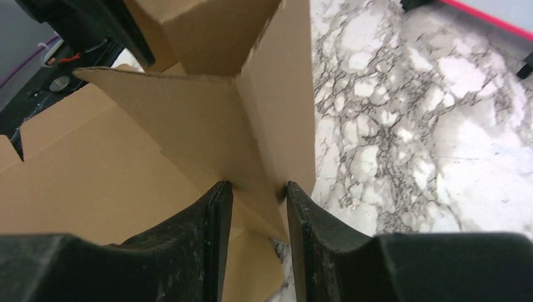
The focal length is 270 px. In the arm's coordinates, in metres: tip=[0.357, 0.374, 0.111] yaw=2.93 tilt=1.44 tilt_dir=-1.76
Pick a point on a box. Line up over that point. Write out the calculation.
Box: at (115, 178)
Going straight down, the gripper lands at: (258, 187)
Offset right in the picture ≈ -0.174 m
Offset up in the picture ≈ 0.069 m
Picture right, in the arm's axes = (cos(yaw), sin(yaw)) = (cos(2.93), sin(2.93)) = (-0.978, 0.210)
Picture up, in the arm's axes = (-sin(yaw), cos(yaw)) = (-0.210, -0.978)
Move = offset right × picture right + offset up × picture up = -0.174 × (-0.978, 0.210) + 0.069 × (-0.210, -0.978) = (0.156, -0.104) m
Goal = tip + move = (0.357, 0.374) + (0.156, -0.104) = (0.513, 0.270) m
Length of the move = √(0.156² + (-0.104)²) = 0.187 m
Lined up before the move (within 0.02 m)? 0.187 ≥ 0.02, so no
